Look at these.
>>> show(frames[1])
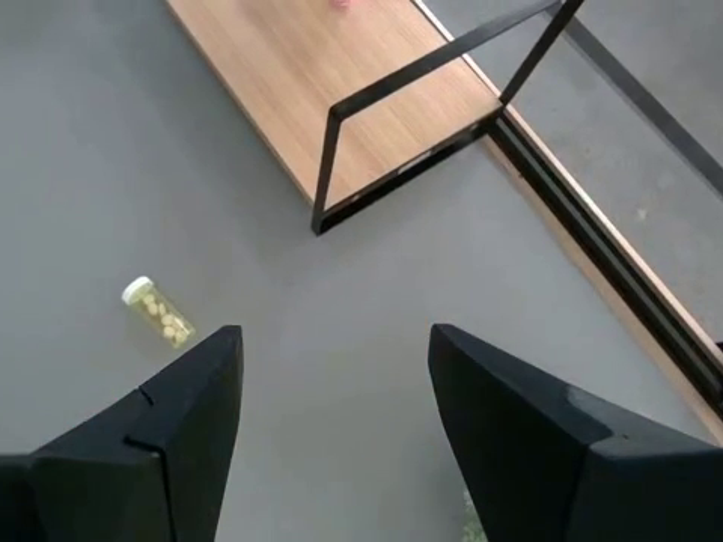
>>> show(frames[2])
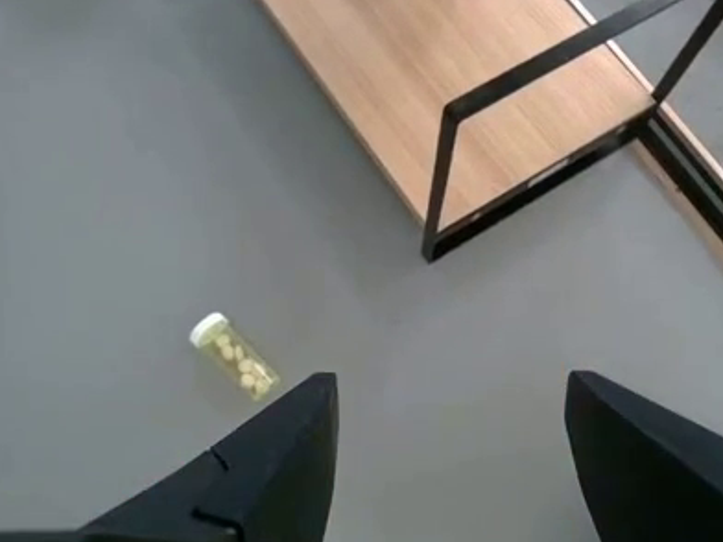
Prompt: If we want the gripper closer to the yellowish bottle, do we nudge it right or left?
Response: Left

